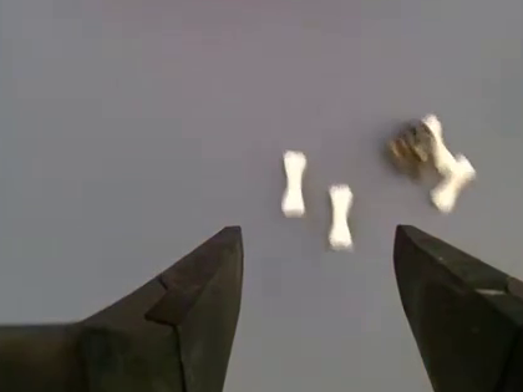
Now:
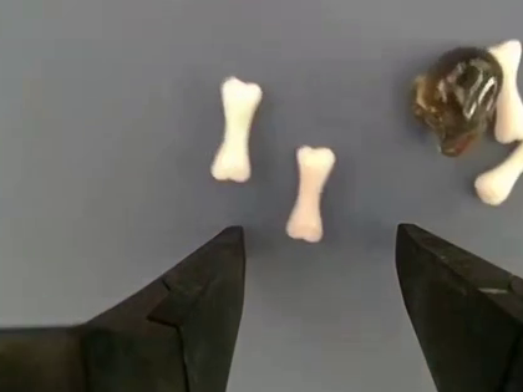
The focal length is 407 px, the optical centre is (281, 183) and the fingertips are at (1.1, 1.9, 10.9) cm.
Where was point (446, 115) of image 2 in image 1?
[410, 158]
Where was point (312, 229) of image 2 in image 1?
[345, 240]
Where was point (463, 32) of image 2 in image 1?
[408, 114]
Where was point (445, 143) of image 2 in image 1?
[412, 175]
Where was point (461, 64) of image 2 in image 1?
[412, 130]
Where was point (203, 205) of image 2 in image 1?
[278, 238]
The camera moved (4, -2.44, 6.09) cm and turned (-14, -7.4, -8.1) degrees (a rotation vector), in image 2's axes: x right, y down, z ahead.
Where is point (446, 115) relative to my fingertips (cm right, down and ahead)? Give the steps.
In image 1: (410, 158)
Lens distortion: small
Corrected for the turn = (410, 158) rotated by (14, 7.4, 8.1) degrees = (488, 75)
Parallax in x = 488 − 446 = 42 px
Pixels from centre = 488 − 281 = 207 px
Depth = (focal length × move right − pixels from centre × move ahead) ÷ parallax = (407 × 4 − 207 × 6.09) ÷ 42 = (1628 − 1260.63) ÷ 42 = 367.37 ÷ 42 = 8.7 cm
Right of the camera = (x − centre x) × depth ÷ focal length = (446 − 281) × 8.7 ÷ 407 = 3.5 cm
Down from the camera = (y − centre y) × depth ÷ focal length = (115 − 183) × 8.7 ÷ 407 = -1.5 cm
From the fingertips = (right, down, depth) − fingertips = (3.5, -1.5, 8.7) − (1.1, 1.9, 10.9) = (2.4, -3.4, -2.2) cm
Between the fingers? no
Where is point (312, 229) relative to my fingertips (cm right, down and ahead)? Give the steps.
In image 1: (345, 240)
Lens distortion: small
Corrected for the turn = (345, 240) rotated by (14, 7.4, 8.1) degrees = (398, 153)
Parallax in x = 398 − 312 = 86 px
Pixels from centre = 398 − 281 = 117 px
Depth = (focal length × move right − pixels from centre × move ahead) ÷ parallax = (407 × 4 − 117 × 6.09) ÷ 86 = (1628 − 712.53) ÷ 86 = 915.47 ÷ 86 = 10.6 cm
Right of the camera = (x − centre x) × depth ÷ focal length = (312 − 281) × 10.6 ÷ 407 = 0.8 cm
Down from the camera = (y − centre y) × depth ÷ focal length = (229 − 183) × 10.6 ÷ 407 = 1.2 cm
From the fingertips = (right, down, depth) − fingertips = (0.8, 1.2, 10.6) − (1.1, 1.9, 10.9) = (-0.3, -0.7, -0.3) cm
Between the fingers? yes
